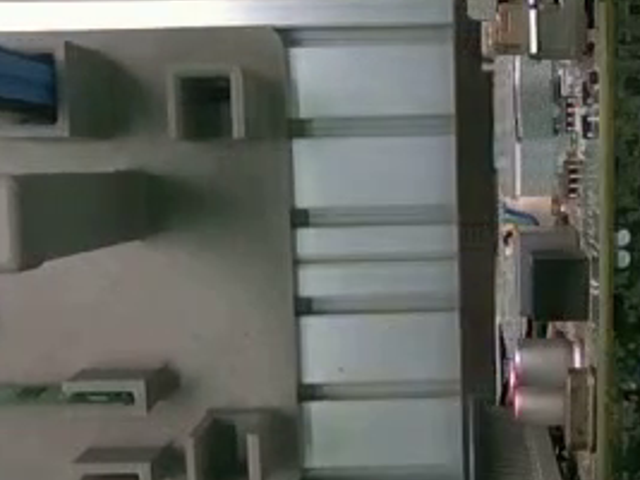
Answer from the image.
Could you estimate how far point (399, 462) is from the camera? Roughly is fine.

0.43 meters

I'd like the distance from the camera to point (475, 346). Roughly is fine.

0.41 meters

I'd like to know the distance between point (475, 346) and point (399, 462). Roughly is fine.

0.07 meters

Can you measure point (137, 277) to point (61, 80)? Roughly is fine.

0.09 meters

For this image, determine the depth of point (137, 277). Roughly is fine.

0.44 meters

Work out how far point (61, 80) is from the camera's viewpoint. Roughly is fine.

0.40 meters

